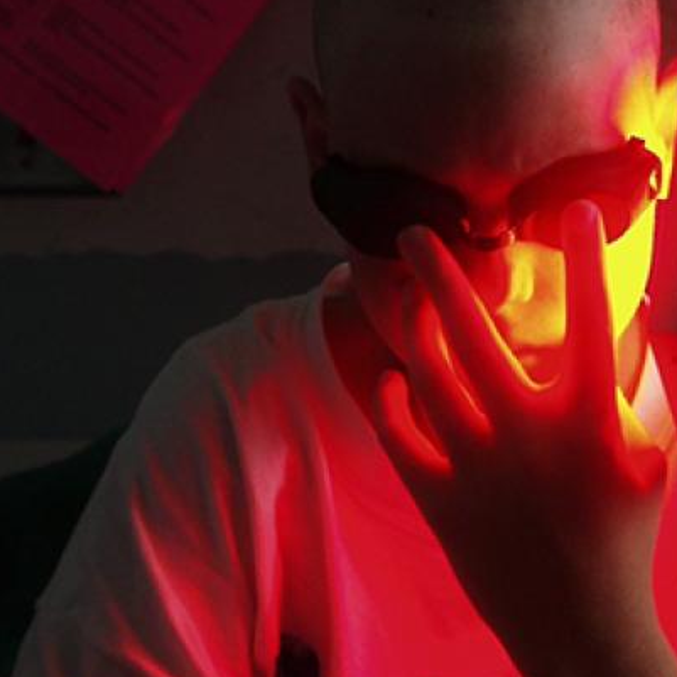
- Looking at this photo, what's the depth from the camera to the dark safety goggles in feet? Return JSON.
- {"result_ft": 4}
